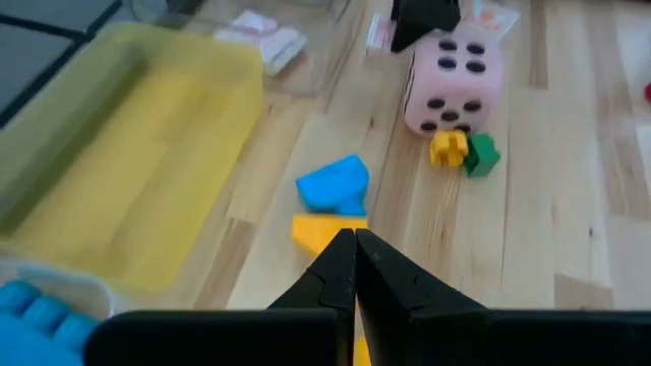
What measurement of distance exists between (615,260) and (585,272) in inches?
1.29

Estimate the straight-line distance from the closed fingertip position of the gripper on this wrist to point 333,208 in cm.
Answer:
18.1

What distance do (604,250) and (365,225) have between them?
8.60 inches

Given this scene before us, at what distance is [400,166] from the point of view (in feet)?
1.119

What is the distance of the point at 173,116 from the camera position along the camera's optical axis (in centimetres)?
37.9

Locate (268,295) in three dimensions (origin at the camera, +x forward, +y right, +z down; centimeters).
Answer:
(27.9, -5.1, 9.2)

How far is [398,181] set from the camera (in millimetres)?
332

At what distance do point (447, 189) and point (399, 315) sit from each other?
11.26 inches

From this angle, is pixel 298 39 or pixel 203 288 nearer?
pixel 203 288

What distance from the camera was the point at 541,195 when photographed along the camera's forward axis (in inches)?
12.64

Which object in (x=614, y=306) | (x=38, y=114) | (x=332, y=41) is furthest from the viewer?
(x=332, y=41)

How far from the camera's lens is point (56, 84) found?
1.052 feet

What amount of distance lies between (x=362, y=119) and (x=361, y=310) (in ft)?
0.994

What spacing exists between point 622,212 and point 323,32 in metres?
0.397

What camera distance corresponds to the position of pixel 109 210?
12.56 inches

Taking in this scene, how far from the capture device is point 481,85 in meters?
0.288

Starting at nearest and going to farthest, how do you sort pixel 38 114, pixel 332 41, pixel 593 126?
pixel 38 114, pixel 593 126, pixel 332 41

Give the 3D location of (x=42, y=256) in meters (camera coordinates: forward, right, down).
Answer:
(0.295, -0.259, 0.064)

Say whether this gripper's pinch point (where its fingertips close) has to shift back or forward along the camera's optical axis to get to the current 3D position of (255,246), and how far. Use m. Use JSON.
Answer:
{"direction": "forward", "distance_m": 0.191}

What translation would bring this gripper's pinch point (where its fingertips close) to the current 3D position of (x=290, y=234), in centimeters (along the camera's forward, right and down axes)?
(19.6, -4.5, 2.5)

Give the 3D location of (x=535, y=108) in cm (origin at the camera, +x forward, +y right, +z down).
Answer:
(37.6, 23.9, -9.0)

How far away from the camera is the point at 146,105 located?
0.387 m

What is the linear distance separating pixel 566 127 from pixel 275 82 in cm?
33.7

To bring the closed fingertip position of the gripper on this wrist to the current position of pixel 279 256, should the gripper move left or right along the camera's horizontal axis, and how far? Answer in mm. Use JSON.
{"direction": "left", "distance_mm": 54}

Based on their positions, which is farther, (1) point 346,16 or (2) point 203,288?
(1) point 346,16

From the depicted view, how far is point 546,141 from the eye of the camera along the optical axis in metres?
0.353

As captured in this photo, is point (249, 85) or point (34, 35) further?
point (34, 35)
